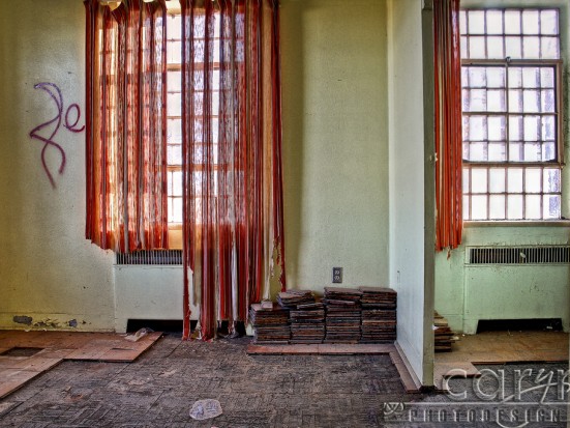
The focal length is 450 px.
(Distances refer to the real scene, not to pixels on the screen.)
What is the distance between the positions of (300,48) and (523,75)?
7.44ft

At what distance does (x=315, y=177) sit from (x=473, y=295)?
76.1 inches

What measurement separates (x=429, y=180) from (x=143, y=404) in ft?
7.99

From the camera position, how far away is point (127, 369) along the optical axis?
3.59m

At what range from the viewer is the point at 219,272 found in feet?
14.2

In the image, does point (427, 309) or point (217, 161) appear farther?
point (217, 161)

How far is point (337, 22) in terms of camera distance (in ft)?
14.3

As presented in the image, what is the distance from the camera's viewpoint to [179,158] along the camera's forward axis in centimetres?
444

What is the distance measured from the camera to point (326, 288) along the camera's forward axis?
4.25 meters

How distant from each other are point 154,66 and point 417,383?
359cm

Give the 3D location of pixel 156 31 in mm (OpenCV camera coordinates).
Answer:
(-1238, -1757, 4339)

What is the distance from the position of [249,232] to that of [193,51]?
1806mm

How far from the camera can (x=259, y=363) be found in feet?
12.2

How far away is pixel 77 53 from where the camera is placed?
14.7 ft

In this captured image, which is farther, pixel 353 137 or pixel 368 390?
pixel 353 137

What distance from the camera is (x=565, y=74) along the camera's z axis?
4453mm

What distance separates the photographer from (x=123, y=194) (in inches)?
171

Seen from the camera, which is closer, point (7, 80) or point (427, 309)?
point (427, 309)

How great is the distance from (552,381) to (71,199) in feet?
14.7

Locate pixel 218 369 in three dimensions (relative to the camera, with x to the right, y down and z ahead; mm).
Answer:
(-526, 1234, 3573)

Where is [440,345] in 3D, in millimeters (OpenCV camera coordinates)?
(1332, 1128, 3846)
